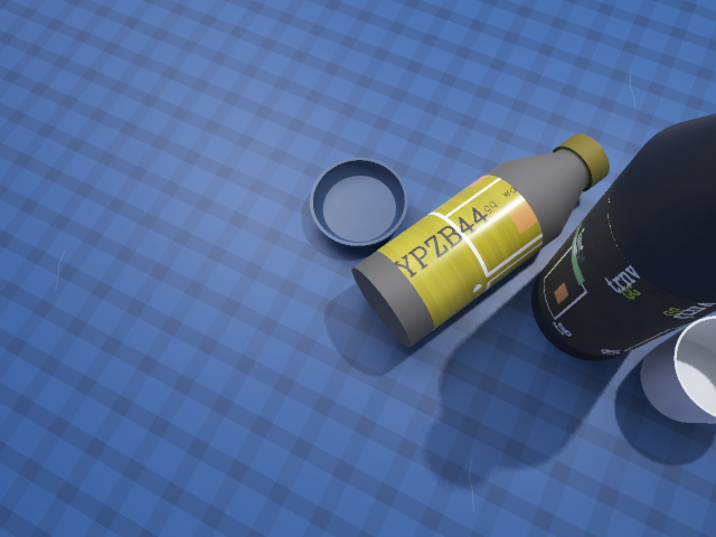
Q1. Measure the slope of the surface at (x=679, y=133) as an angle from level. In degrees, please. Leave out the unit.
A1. 65

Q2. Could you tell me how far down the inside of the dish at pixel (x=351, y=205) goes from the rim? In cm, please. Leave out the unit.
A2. 1.0

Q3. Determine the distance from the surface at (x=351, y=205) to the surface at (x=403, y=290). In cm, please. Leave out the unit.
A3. 8.8

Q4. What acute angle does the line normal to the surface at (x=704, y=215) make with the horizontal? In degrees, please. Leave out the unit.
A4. 26

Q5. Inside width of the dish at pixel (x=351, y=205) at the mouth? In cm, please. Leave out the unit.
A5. 5.4

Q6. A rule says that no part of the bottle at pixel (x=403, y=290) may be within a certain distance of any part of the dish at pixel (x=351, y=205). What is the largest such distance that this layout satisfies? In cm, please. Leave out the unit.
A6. 1.0

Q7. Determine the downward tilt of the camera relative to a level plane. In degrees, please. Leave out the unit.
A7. 70

